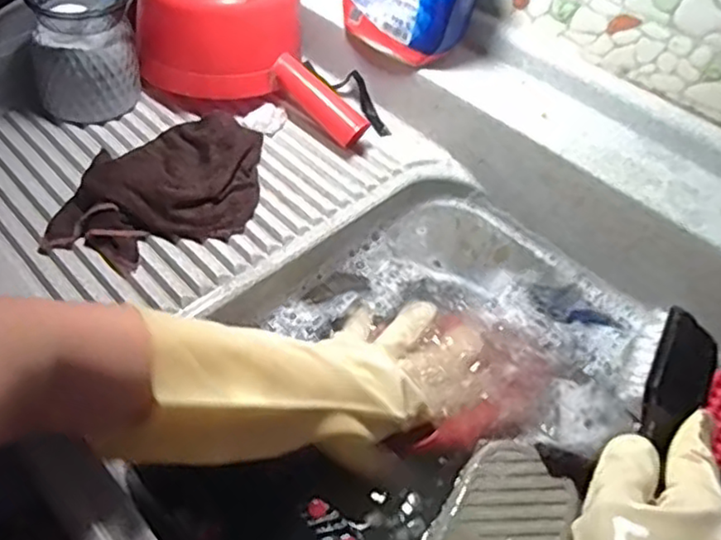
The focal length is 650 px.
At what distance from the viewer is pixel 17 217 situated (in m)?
0.513

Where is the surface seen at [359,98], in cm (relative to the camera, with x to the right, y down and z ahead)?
(-0.5, -18.5, 70.1)

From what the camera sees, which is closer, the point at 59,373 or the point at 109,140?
the point at 59,373

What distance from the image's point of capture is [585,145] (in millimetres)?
600

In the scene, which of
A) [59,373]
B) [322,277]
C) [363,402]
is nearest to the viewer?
[59,373]

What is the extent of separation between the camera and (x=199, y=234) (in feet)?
1.785

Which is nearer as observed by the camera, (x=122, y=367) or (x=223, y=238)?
(x=122, y=367)

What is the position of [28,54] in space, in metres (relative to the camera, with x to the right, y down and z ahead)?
(-0.323, -0.209, 0.573)

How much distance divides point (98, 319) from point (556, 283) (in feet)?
1.428

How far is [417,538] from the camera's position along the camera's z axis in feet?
1.628

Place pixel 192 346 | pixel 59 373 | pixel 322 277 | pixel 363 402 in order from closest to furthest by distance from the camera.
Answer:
pixel 59 373 → pixel 192 346 → pixel 363 402 → pixel 322 277

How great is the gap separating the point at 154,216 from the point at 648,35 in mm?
431

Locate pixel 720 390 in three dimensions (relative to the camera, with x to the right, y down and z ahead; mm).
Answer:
(258, 86, 565)

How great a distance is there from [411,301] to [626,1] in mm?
302

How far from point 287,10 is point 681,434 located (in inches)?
18.96

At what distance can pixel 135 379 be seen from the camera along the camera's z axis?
0.350 m

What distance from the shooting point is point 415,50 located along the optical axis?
0.630m

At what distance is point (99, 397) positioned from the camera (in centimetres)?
33.7

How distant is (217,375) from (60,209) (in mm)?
249

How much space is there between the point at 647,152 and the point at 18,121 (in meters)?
0.571

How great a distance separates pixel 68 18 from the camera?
1.777ft

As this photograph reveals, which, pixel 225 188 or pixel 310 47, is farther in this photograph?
pixel 310 47

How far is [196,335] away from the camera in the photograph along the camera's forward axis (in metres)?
0.397
